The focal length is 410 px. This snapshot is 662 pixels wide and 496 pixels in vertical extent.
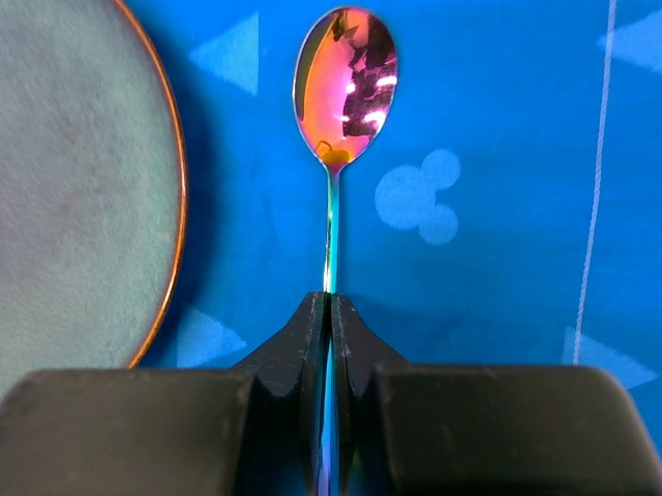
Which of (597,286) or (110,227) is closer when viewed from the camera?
(597,286)

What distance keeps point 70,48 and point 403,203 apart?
151 mm

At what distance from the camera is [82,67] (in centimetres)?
16.7

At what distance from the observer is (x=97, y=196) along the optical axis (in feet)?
0.567

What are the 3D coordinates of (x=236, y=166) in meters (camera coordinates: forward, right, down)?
(0.166, -0.037, -0.032)

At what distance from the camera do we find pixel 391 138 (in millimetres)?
156

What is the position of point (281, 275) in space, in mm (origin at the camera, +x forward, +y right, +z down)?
(166, -18, 12)

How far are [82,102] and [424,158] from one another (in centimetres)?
14.4

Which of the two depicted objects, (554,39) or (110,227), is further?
(110,227)

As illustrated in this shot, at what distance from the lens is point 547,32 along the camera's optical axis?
0.146 metres

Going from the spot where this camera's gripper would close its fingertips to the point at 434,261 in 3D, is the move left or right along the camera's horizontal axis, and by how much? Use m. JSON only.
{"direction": "right", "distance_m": 0.041}

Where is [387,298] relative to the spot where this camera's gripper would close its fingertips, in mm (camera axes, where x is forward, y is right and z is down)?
(10, 23, -1)

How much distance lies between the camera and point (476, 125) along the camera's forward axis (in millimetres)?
151

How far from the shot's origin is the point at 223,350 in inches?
6.77

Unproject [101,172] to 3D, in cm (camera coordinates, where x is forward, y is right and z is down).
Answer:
(17.1, -9.6, -3.2)

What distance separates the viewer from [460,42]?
0.150 m

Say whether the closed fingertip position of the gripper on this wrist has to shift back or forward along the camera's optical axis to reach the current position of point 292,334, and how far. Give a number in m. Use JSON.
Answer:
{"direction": "back", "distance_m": 0.046}

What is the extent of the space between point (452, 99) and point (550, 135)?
3.8cm

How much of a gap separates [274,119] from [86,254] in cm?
10.1

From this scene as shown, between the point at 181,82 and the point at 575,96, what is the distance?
0.152 meters

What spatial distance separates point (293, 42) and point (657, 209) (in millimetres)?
148

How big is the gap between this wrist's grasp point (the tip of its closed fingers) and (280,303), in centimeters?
2.6

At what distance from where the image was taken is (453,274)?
15.5cm

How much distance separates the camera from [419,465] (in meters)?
0.032
